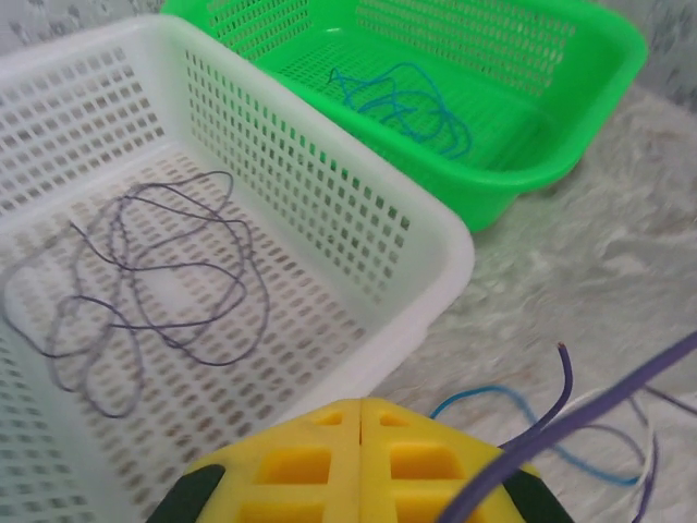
The estimated depth of the surface at (x=123, y=278) from the camera is 31.9 centimeters.
Relative to the camera, the surface at (x=216, y=470) sits at a depth of 6.2 centimeters.
Taking depth into account, the surface at (x=497, y=441) and the surface at (x=160, y=241) are 28.4 centimeters apart.
The camera is separated from the surface at (x=209, y=159) by 38.5 centimeters.
